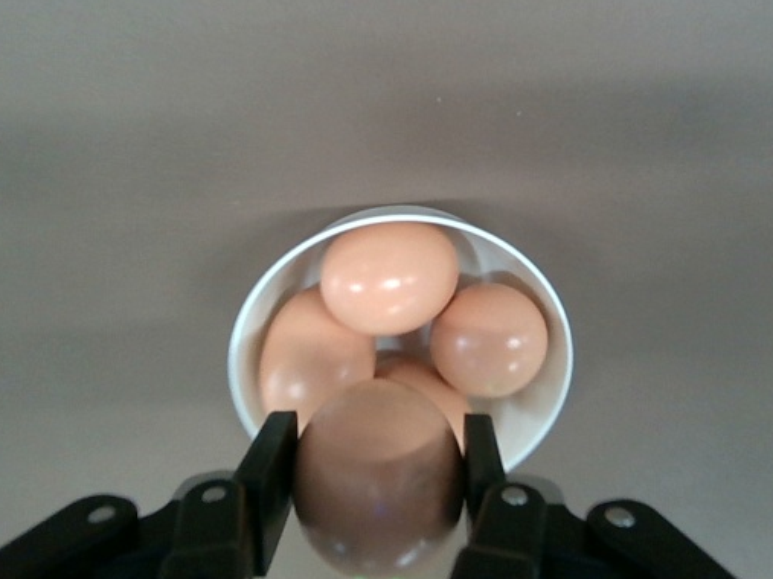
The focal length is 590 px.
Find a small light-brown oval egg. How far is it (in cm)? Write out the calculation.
Position in the image: (378, 457)
Endpoints: (319, 553), (434, 407)
Size in pixels = √((434 − 319)² + (553 − 407)²) = 186 px
Real size ≈ 4.1 cm
Depth = focal length × real size / size in pixels = 590 × 4.1 / 186 = 13.0 cm
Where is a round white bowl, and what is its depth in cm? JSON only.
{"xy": [525, 415], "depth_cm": 22.3}
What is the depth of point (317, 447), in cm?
13.4
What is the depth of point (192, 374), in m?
0.253
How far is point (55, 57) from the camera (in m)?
0.204
